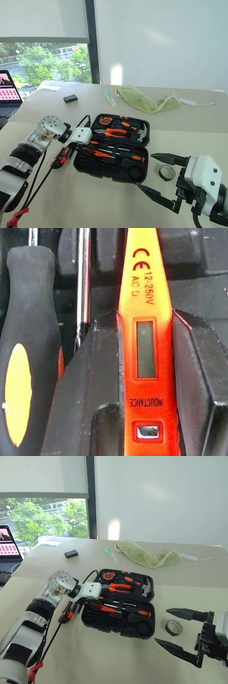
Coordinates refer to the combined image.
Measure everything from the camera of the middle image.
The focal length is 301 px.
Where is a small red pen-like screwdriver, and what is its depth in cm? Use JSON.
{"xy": [144, 341], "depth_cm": 9.0}
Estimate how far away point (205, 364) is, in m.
0.068
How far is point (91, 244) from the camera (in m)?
0.117
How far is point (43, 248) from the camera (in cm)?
11.2
